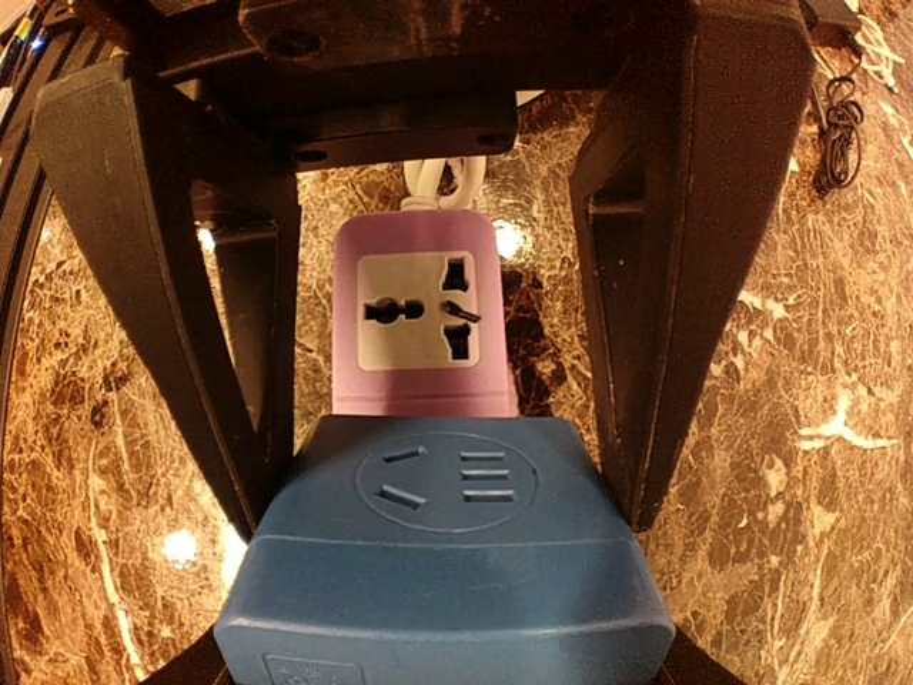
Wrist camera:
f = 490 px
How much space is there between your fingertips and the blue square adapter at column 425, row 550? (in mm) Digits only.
35
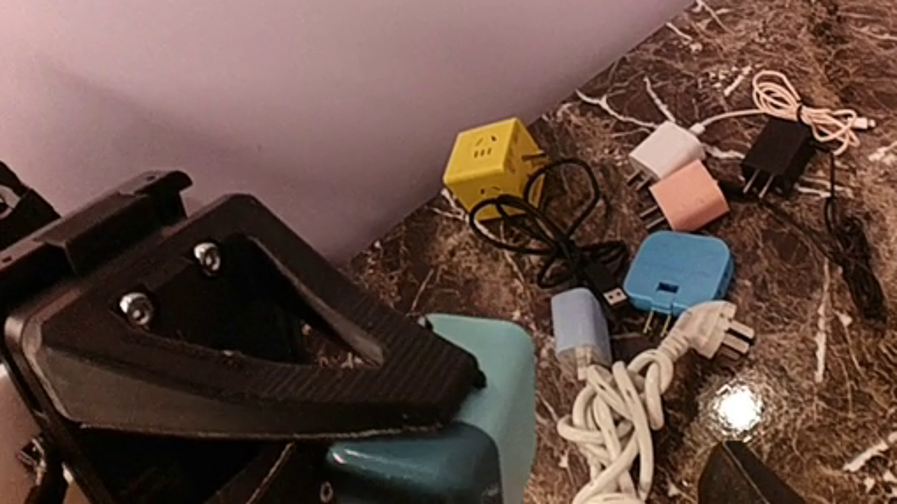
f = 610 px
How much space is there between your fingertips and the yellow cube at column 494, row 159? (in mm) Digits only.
387
